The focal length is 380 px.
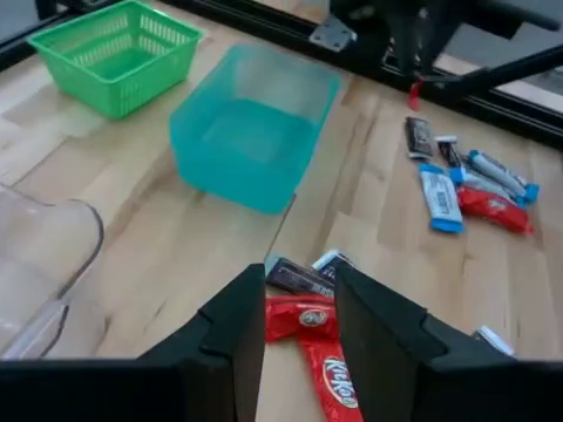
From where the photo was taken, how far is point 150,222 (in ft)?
1.074

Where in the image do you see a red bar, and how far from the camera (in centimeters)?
[313, 349], 27.3 centimeters

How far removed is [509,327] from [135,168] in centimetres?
37.1

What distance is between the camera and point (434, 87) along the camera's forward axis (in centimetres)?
55.3

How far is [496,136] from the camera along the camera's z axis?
21.23 inches

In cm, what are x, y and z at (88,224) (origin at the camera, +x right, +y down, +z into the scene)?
(-16.3, 1.1, 31.2)

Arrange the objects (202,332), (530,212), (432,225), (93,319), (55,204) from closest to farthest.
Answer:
1. (202,332)
2. (93,319)
3. (55,204)
4. (432,225)
5. (530,212)

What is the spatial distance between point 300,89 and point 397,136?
0.452 feet

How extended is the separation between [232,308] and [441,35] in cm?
34.9

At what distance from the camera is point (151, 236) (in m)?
0.318

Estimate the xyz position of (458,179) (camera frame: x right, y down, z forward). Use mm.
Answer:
(198, -35, 435)

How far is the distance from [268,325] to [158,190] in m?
0.164

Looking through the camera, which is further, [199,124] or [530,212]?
[530,212]

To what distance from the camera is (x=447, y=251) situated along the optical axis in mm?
379

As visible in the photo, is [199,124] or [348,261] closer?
[348,261]

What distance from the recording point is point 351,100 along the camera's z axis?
0.520m

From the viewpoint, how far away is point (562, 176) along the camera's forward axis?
0.510m

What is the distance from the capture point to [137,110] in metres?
0.416
